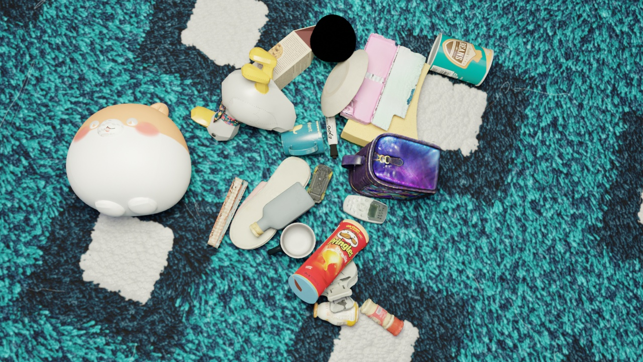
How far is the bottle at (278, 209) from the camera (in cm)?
111.3
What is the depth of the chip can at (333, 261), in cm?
109.3
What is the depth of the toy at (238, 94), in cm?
111.9
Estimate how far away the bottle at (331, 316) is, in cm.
112.9
